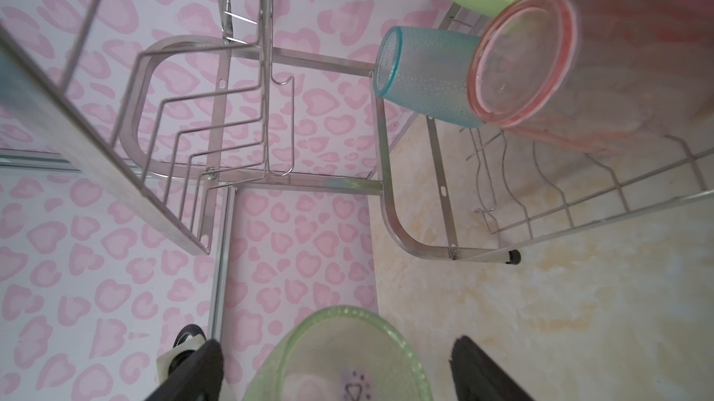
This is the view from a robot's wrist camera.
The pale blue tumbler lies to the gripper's right.
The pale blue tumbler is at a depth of 23 cm.
